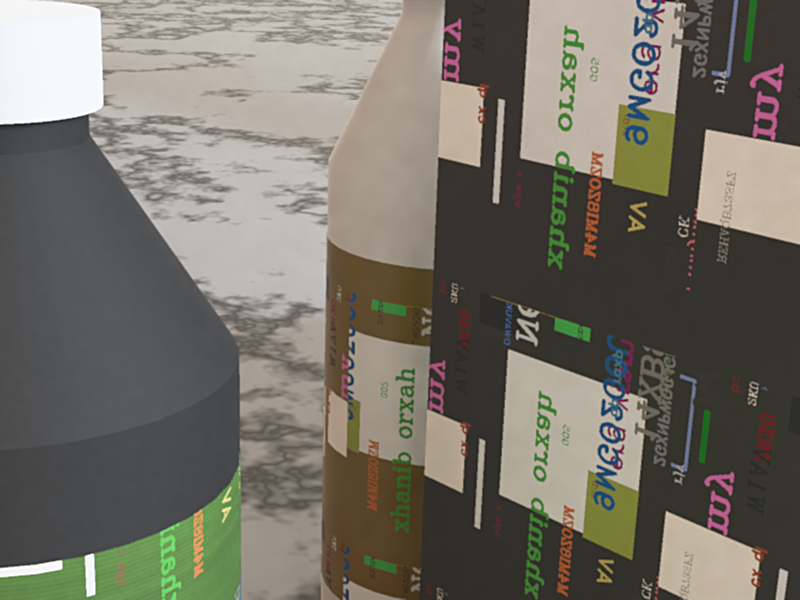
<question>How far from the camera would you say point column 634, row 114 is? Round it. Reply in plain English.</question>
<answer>Looks like 22 cm.</answer>
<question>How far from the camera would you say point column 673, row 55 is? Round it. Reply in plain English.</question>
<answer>Looks like 22 cm.</answer>
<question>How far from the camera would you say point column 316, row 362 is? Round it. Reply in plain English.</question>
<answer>Looks like 53 cm.</answer>
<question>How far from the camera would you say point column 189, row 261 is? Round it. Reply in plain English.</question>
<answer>Looks like 66 cm.</answer>
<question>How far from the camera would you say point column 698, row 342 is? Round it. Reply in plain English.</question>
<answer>Looks like 22 cm.</answer>
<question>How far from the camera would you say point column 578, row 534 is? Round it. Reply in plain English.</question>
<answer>Looks like 25 cm.</answer>
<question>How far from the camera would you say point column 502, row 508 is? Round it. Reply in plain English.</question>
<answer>27 cm from the camera.</answer>
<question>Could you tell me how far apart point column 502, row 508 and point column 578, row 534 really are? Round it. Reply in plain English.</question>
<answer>About 2 cm.</answer>
